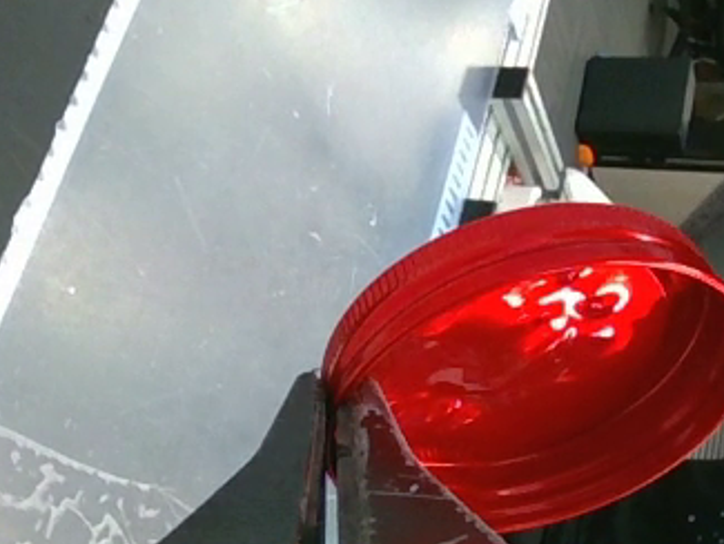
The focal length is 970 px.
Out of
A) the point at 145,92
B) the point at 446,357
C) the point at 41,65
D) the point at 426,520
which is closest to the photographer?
the point at 426,520

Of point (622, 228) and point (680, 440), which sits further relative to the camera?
point (680, 440)

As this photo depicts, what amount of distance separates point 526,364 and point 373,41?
454 mm

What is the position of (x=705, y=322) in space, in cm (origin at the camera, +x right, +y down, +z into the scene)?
(5.2, 0.8, 14.7)

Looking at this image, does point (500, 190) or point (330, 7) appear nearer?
point (330, 7)

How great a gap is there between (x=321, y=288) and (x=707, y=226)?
0.395 m

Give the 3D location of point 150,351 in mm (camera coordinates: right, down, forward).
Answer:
(-91, 34, 409)

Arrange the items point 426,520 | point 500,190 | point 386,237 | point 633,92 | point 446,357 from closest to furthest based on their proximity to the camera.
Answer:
point 426,520, point 446,357, point 386,237, point 500,190, point 633,92

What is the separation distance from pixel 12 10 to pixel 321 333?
27.7 centimetres

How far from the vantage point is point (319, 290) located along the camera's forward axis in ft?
1.794

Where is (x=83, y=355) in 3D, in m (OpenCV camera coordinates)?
(-0.108, 0.032, 0.372)

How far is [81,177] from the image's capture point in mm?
361

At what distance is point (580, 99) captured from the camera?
4350 millimetres

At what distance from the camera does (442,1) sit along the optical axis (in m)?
0.671

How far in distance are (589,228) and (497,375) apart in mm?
32

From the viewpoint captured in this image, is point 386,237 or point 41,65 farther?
point 386,237

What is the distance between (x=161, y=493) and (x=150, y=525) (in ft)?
0.046

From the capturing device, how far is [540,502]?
15.8 centimetres

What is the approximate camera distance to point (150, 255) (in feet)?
1.325

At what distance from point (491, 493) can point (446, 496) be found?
0.066 m

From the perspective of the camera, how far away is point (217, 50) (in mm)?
434

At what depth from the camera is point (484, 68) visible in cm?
76.0

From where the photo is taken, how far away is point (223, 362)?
0.462m
